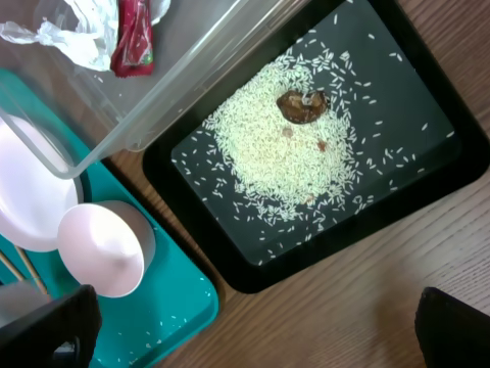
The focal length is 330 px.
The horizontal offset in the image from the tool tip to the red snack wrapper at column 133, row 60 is 5 inches left.
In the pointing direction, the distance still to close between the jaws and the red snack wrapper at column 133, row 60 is 10 inches.
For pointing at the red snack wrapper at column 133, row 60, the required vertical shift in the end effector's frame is up.
